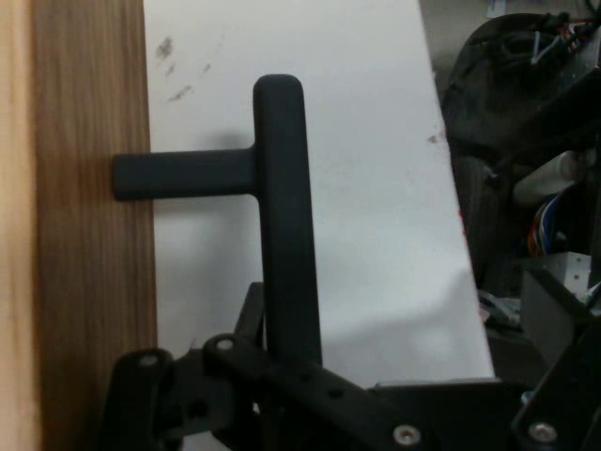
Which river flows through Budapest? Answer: The Danube.
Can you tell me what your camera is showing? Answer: A black T-shaped handle reaches from a wooden surface above a white panel, with black gripper parts at the bottom and cluttered cables and equipment on the right.
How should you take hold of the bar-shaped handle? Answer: Grip firmly around the long bar.
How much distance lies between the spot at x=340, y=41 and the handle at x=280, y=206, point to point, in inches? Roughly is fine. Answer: The 3D distance between the spot at x=340, y=41 and the handle at x=280, y=206 comes to 4in.
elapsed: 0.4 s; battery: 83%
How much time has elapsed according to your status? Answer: The elapsed time is 0.4 seconds.
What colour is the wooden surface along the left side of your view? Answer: It is brown.
